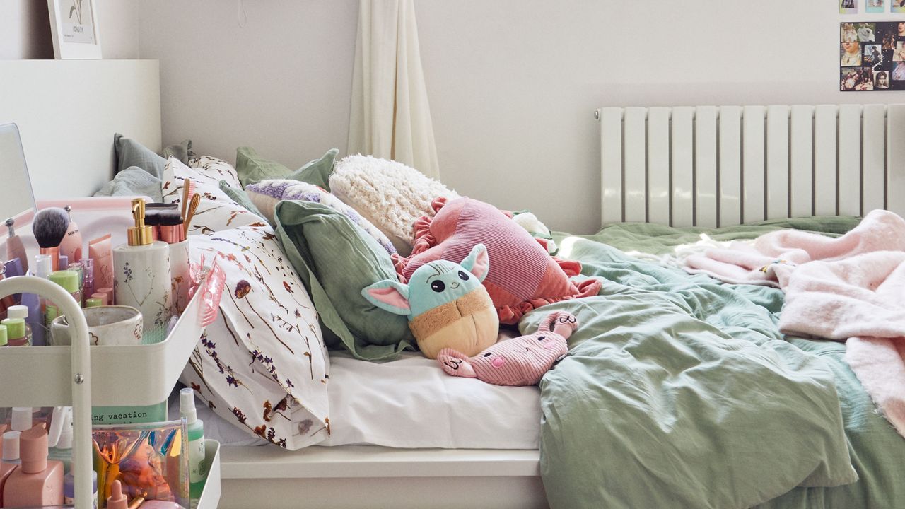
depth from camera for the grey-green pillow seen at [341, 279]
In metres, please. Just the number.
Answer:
2.39
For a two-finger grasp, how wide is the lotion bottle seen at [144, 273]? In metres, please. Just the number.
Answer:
0.08
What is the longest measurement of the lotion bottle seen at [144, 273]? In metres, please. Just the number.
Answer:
0.20
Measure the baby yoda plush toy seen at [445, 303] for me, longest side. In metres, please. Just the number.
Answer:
0.27
